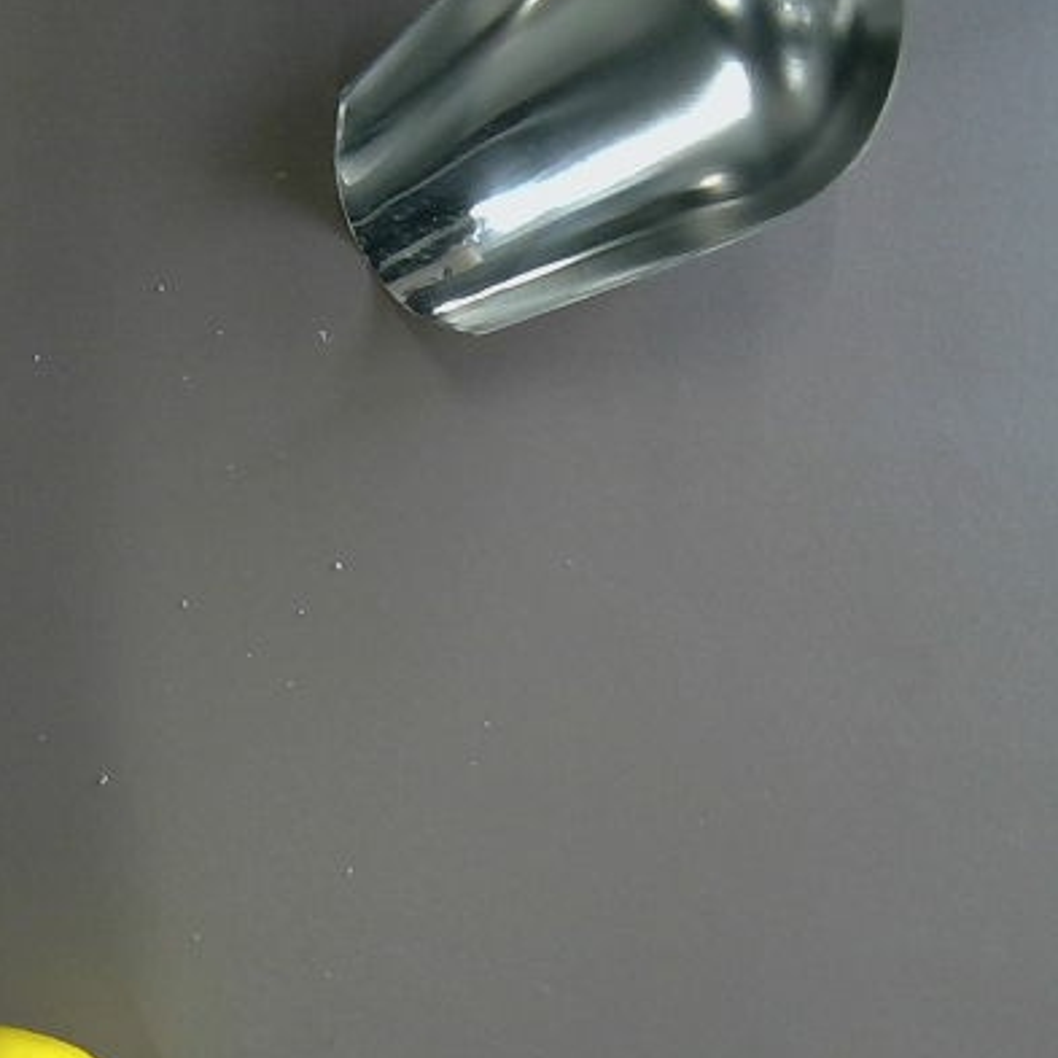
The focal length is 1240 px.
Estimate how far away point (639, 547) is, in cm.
35.7
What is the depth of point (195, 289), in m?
0.335
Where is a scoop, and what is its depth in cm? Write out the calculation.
Pixel: (615, 109)
Edges: (335, 139), (868, 139)
Apparent span = 868 - 335 = 533 px
Actual span ≈ 13.6 cm
Distance = focal length · actual span / apparent span = 1240 · 13.6 / 533 = 31.6 cm
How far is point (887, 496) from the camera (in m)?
0.364
